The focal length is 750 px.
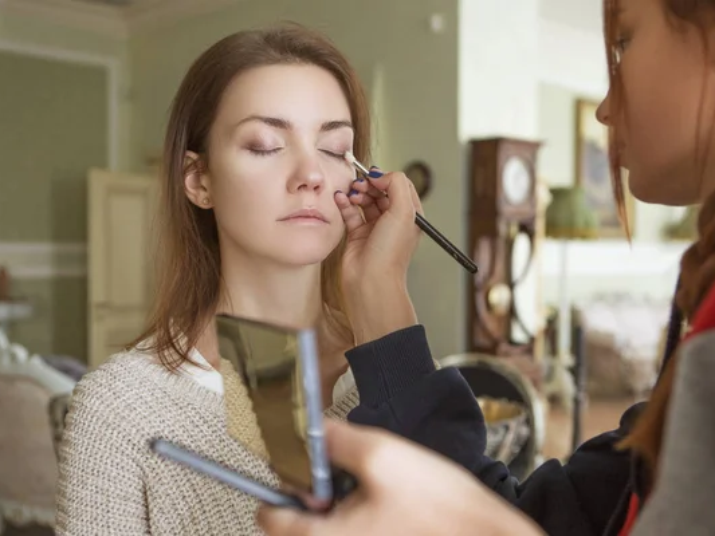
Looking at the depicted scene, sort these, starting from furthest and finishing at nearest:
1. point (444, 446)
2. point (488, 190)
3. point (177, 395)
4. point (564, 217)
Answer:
point (564, 217) → point (488, 190) → point (177, 395) → point (444, 446)

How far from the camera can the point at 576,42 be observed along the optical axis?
5.77 metres

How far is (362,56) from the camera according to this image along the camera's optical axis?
3.90 meters

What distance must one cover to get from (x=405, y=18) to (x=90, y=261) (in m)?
2.63

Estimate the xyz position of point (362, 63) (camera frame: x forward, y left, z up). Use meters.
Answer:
(3.89, -0.03, 1.06)

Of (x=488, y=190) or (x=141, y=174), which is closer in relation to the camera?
(x=488, y=190)

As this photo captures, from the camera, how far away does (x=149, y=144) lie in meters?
5.46

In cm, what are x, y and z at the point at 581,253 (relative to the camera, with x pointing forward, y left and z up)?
(584, -176, 11)

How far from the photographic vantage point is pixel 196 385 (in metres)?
0.90

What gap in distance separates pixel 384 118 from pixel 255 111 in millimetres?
2957

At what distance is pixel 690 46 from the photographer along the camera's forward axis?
47 cm

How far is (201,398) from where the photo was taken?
0.89 m

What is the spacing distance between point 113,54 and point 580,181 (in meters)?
3.67

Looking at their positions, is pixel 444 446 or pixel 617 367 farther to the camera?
pixel 617 367

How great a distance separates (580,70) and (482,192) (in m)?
2.93

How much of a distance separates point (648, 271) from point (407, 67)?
383cm

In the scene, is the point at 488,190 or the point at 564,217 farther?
the point at 564,217

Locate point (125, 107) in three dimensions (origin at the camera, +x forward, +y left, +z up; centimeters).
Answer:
(561, 173, 119)

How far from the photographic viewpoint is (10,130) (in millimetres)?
5135

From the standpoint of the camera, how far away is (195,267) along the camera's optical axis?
3.25 ft

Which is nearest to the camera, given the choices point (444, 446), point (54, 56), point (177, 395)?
point (444, 446)

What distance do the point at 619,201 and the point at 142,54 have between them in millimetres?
5323

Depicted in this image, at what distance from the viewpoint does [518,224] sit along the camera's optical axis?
356 centimetres
